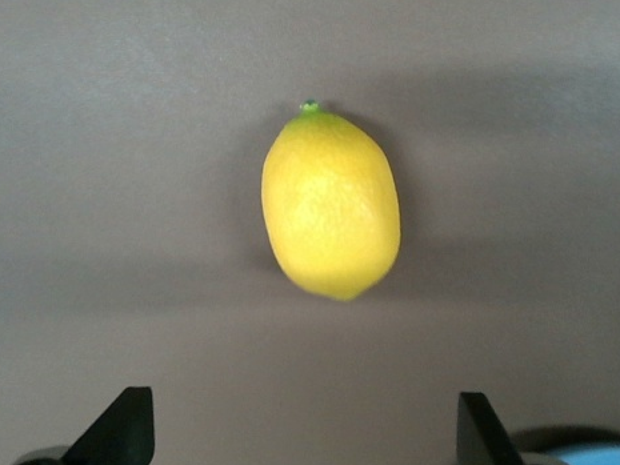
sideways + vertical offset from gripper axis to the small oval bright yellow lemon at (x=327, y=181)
Go 0.5 cm to the right and 7.4 cm up.
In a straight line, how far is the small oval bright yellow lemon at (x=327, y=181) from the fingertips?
That's about 9.3 cm.
